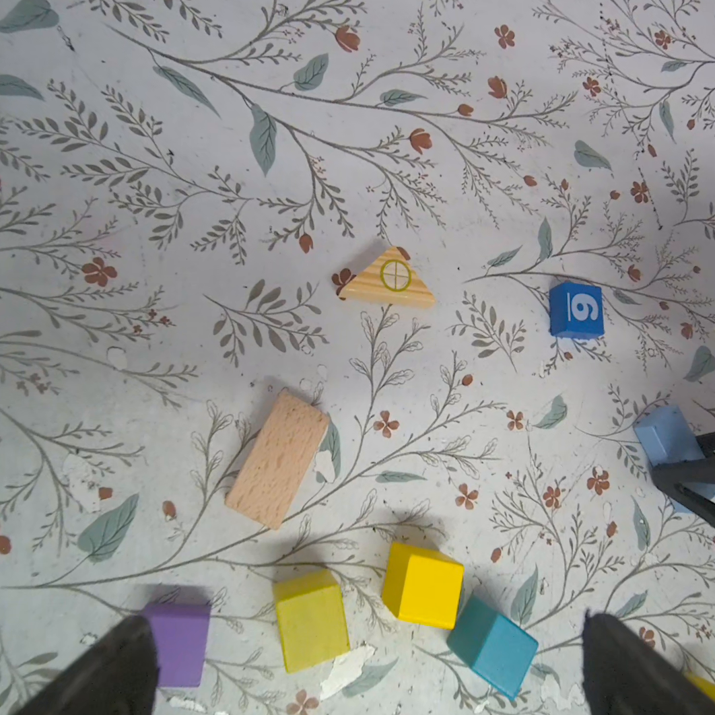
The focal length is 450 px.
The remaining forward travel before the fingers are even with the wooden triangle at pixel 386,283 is 19.2 cm.
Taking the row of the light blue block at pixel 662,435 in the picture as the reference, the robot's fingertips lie below it.
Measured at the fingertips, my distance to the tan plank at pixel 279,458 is 14.5 cm.
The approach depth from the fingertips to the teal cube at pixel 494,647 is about 8.7 cm.
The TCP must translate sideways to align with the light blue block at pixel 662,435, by 18.9 cm right.
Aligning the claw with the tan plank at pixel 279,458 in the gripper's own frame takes 4.6 cm left and 4.7 cm down.
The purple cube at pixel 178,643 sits 15.4 cm from the gripper's fingertips.
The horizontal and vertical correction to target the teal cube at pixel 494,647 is 6.2 cm right and 12.8 cm down.
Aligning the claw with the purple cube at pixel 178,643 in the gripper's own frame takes 8.7 cm left and 10.3 cm down.
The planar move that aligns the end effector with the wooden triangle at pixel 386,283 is 0.9 cm right and 1.9 cm up.
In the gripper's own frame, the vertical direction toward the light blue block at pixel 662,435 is down.
